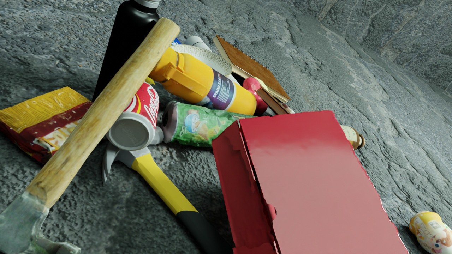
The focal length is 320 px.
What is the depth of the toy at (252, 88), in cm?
76.0
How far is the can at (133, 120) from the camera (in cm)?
45.8
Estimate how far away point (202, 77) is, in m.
0.556
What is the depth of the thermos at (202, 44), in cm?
79.6
